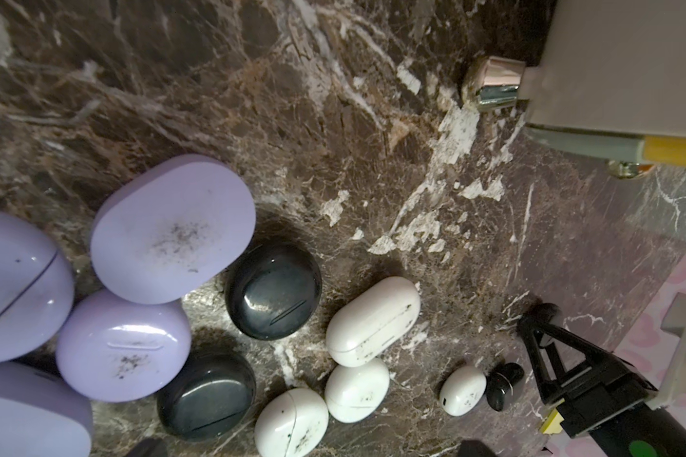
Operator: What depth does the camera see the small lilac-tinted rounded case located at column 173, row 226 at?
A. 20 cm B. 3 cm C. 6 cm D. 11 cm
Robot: D
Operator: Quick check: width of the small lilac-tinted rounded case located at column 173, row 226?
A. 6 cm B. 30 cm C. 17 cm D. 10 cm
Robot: A
